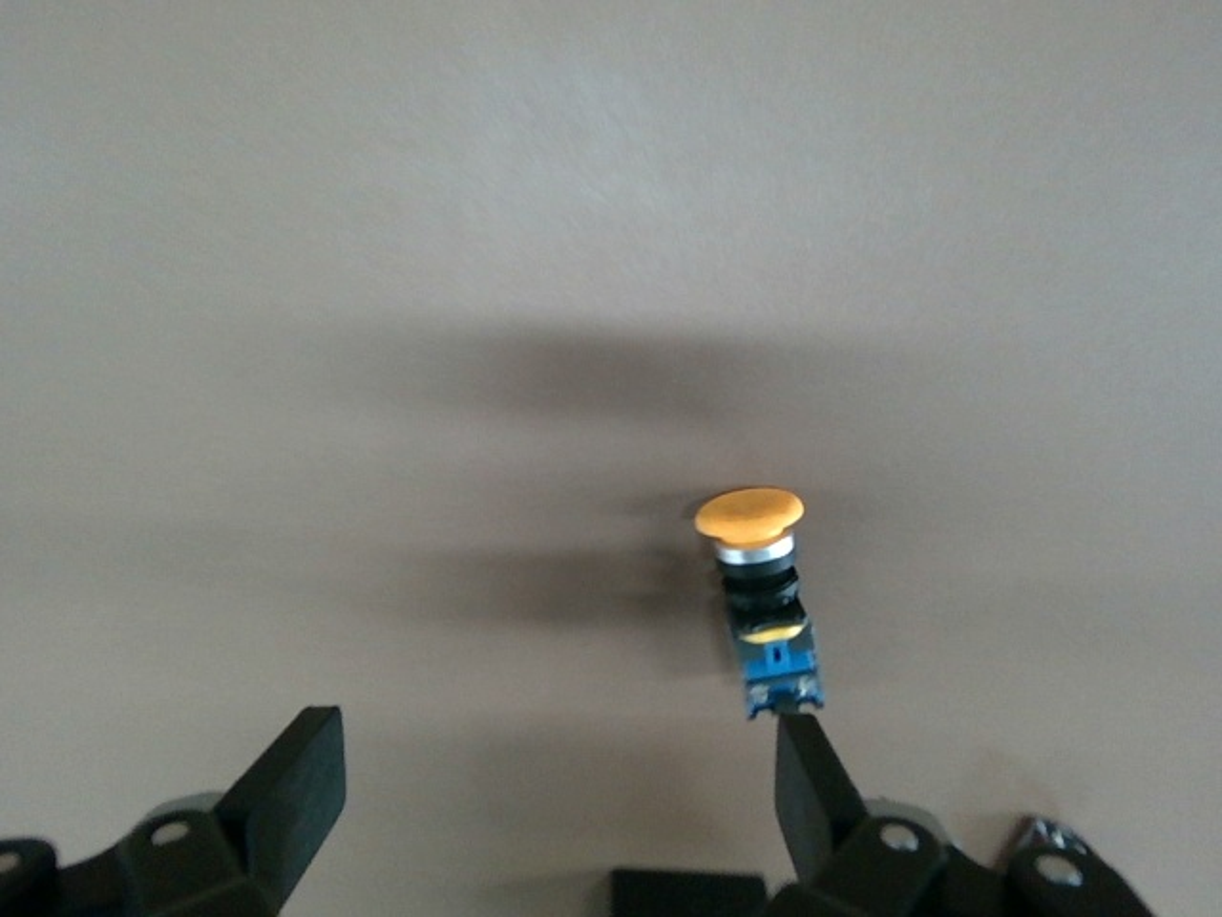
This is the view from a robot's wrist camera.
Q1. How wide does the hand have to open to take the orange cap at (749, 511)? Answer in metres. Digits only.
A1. 0.038

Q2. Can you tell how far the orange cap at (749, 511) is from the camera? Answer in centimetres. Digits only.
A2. 26.9

